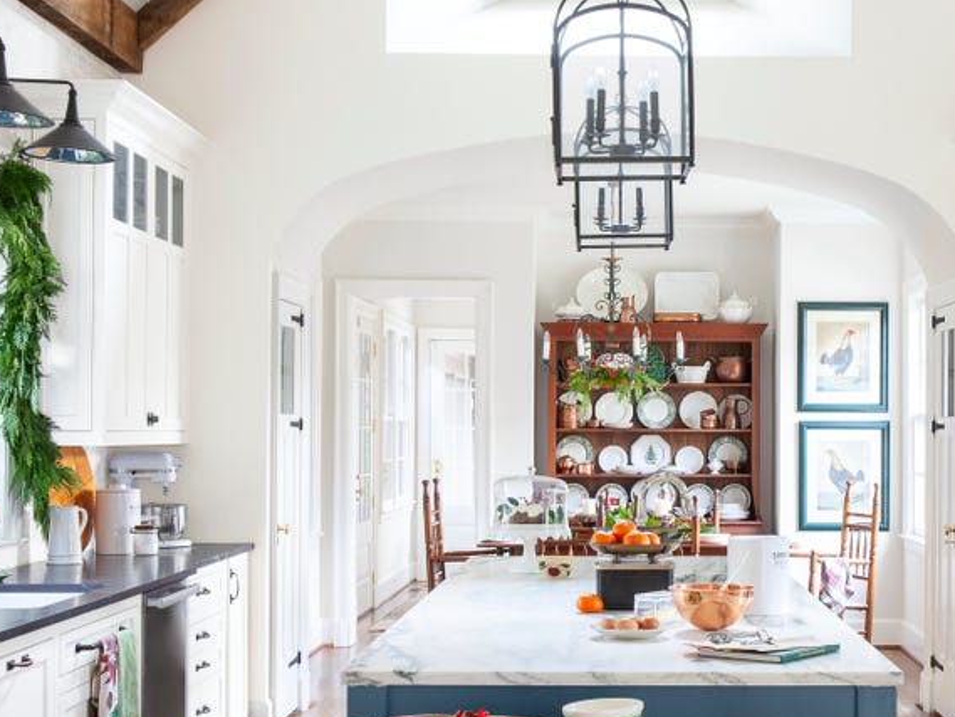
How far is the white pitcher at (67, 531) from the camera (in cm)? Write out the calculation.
Opposite edges: (65, 505), (64, 564)
Actual span ≈ 21.7 cm
Span in pixels = √((65 − 64)² + (564 − 505)²) = 59 px
Focal length ≈ 1280 px
Depth = focal length × actual span ÷ span in pixels = 1280 × 21.7 ÷ 59 = 470.8 cm
